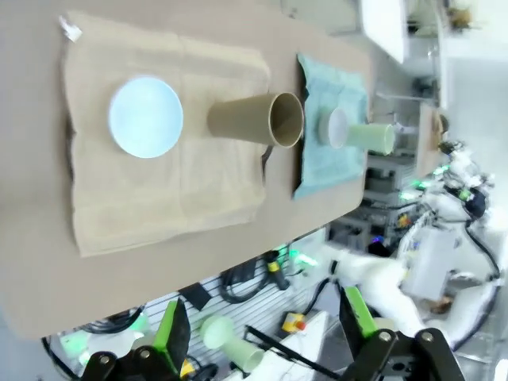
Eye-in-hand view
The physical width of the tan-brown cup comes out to 2.8 inches.
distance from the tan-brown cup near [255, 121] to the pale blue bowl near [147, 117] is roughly 6.3 inches
